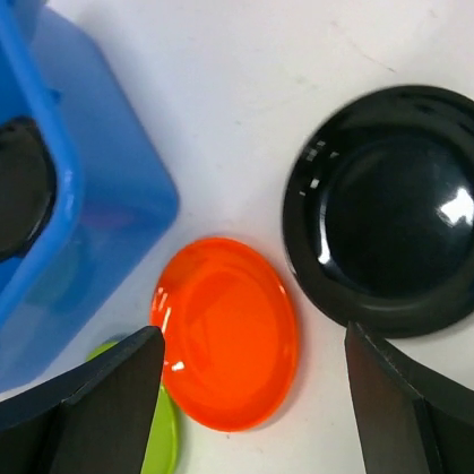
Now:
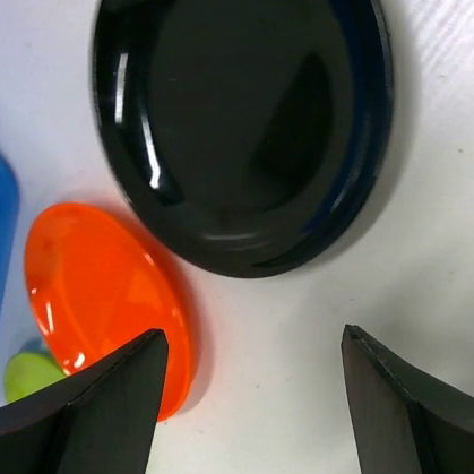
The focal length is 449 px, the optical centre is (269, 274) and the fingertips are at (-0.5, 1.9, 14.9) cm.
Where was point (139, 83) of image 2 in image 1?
[332, 179]
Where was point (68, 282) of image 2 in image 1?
[196, 296]
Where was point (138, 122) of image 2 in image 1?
[318, 202]
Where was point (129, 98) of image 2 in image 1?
[319, 184]
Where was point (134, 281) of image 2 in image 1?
[259, 313]
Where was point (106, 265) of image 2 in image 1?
[238, 294]
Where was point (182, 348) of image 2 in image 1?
[284, 377]
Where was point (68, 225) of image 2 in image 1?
[219, 254]
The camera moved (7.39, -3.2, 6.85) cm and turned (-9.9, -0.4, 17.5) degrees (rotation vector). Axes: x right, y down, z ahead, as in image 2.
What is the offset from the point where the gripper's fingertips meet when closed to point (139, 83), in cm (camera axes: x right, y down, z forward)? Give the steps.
Same point in image 1: (332, 179)
Lens distortion: small
With the camera's turn undone = (332, 179) rotated by (9.9, 0.4, -17.5) degrees = (293, 79)
Disparity in x = 293 − 139 = 154 px
Pixels from centre = 293 − 269 = 24 px
Depth = (focal length × move right − pixels from centre × move ahead) / disparity = (449 × 7.39 − 24 × 6.85) / 154 = (3318.11 − 164.4) / 154 = 3153.71 / 154 = 20.5 cm
Right of the camera = (x − centre x) × depth / focal length = (139 − 269) × 20.5 / 449 = -5.9 cm
Down from the camera = (y − centre y) × depth / focal length = (83 − 274) × 20.5 / 449 = -8.7 cm
From the fingertips = (right, down, depth) − fingertips = (-5.9, -8.7, 20.5) − (-0.5, 1.9, 14.9) = (-5.4, -10.6, 5.6) cm
Between the fingers? no
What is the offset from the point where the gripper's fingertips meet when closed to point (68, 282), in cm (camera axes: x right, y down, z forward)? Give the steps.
Same point in image 1: (196, 296)
Lens distortion: small
With the camera's turn undone = (196, 296) rotated by (9.9, 0.4, -17.5) degrees = (197, 240)
Disparity in x = 197 − 68 = 129 px
Pixels from centre = 197 − 269 = -72 px
Depth = (focal length × move right − pixels from centre × move ahead) / disparity = (449 × 7.39 − (-72) × 6.85) / 129 = (3318.11 − (-493.2)) / 129 = 3811.31 / 129 = 29.5 cm
Right of the camera = (x − centre x) × depth / focal length = (68 − 269) × 29.5 / 449 = -13.2 cm
Down from the camera = (y − centre y) × depth / focal length = (282 − 274) × 29.5 / 449 = 0.5 cm
From the fingertips = (right, down, depth) − fingertips = (-13.2, 0.5, 29.5) − (-0.5, 1.9, 14.9) = (-12.7, -1.4, 14.6) cm
Between the fingers? no
